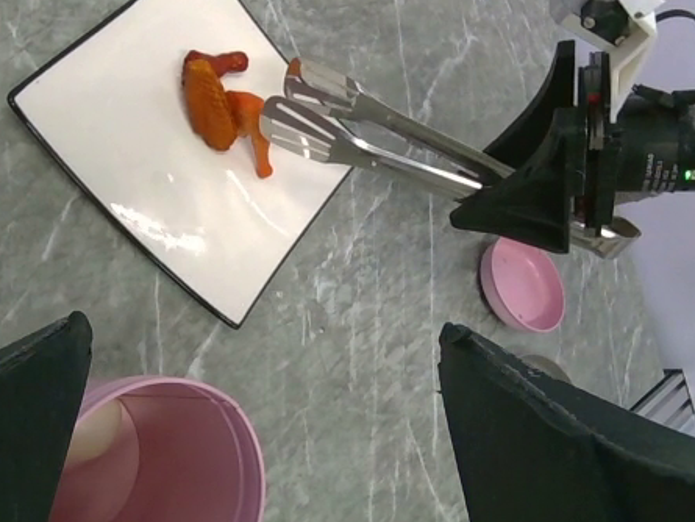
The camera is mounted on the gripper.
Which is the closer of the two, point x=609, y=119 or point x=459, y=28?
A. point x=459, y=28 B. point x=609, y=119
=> B
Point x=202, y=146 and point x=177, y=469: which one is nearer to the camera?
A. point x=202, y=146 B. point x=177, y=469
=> B
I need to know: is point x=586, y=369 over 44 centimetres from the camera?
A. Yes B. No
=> A
